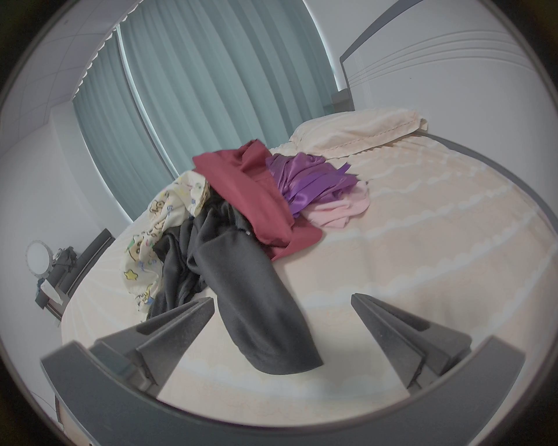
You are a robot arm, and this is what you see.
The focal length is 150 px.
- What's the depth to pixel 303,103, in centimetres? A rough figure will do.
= 107
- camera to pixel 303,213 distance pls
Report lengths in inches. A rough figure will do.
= 9
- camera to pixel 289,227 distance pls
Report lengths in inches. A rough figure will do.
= 7
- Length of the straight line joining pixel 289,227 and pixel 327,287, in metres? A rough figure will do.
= 0.08
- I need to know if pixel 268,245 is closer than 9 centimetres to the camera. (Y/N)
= N
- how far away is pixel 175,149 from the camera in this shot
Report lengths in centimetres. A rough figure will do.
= 130
